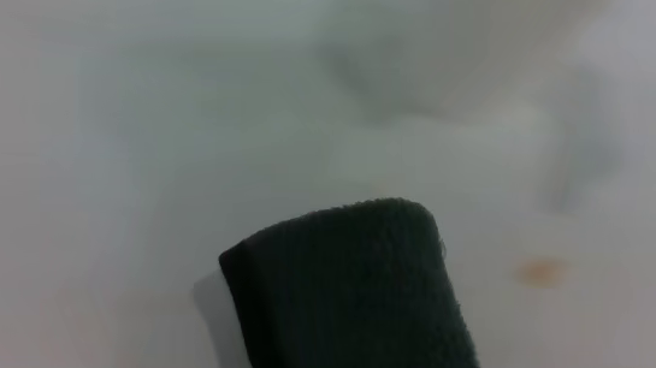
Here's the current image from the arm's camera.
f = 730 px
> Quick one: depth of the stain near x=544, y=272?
24 cm
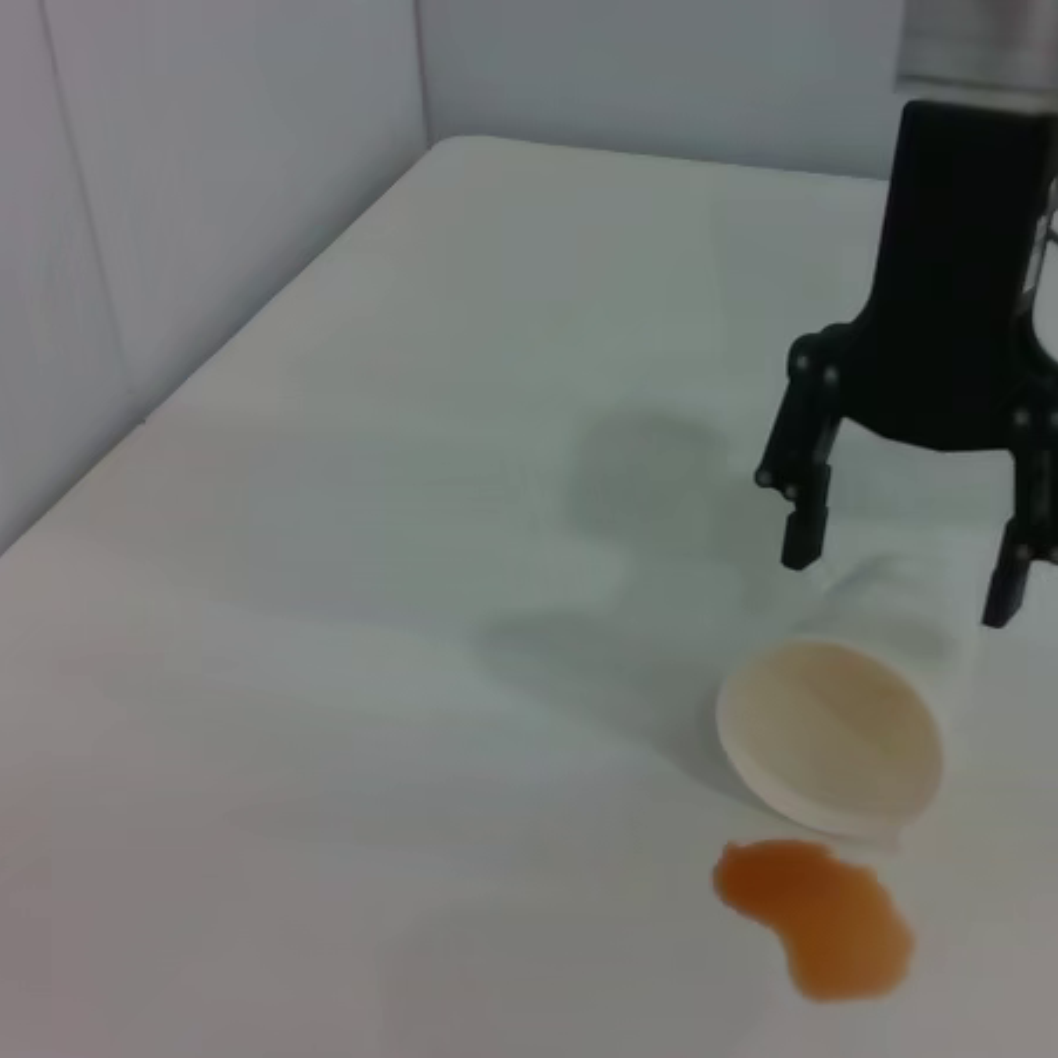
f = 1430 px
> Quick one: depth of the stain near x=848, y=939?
43 cm
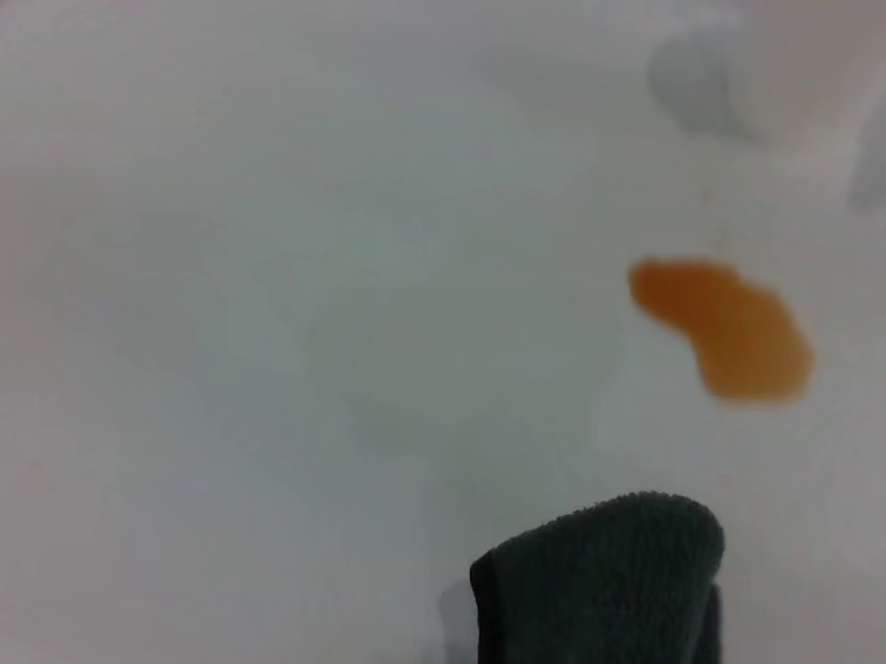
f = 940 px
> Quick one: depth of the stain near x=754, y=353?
31 cm
